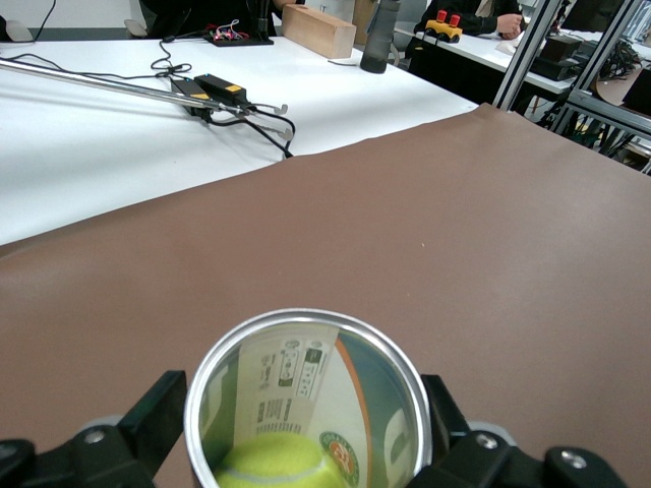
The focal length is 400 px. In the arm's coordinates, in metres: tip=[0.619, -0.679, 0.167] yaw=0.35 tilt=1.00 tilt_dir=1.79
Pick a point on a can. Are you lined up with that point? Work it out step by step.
Can: pixel (317, 375)
Where the gripper would land if it went straight down: (295, 427)
Error right in the picture ≈ 0.005 m
Error up in the picture ≈ 0.008 m
Picture right, in the arm's axes = (cos(yaw), sin(yaw)) = (cos(0.35), sin(0.35)) = (0.939, 0.343)
Picture up, in the arm's axes = (-sin(yaw), cos(yaw)) = (-0.343, 0.939)
Move = error right × picture right + error up × picture up = 0.005 × (0.939, 0.343) + 0.008 × (-0.343, 0.939) = (0.002, 0.009) m
New position = tip + move = (0.619, -0.679) + (0.002, 0.009) = (0.621, -0.670) m
Length of the move = √(0.002² + 0.009²) = 0.009 m
Lined up (within 0.02 m)? 0.009 < 0.02, so yes
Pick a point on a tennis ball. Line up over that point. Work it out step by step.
Tennis ball: pixel (279, 460)
Where the gripper would land if it went straight down: (295, 427)
Error right in the picture ≈ -0.005 m
Error up in the picture ≈ -0.009 m
Picture right, in the arm's axes = (cos(yaw), sin(yaw)) = (cos(0.35), sin(0.35)) = (0.939, 0.343)
Picture up, in the arm's axes = (-sin(yaw), cos(yaw)) = (-0.343, 0.939)
Move = error right × picture right + error up × picture up = -0.005 × (0.939, 0.343) + (-0.009) × (-0.343, 0.939) = (-0.002, -0.010) m
New position = tip + move = (0.619, -0.679) + (-0.002, -0.010) = (0.617, -0.689) m
Length of the move = √((-0.002)² + (-0.010)²) = 0.010 m
Lined up before moving (within 0.02 m)? 0.010 < 0.02, so yes
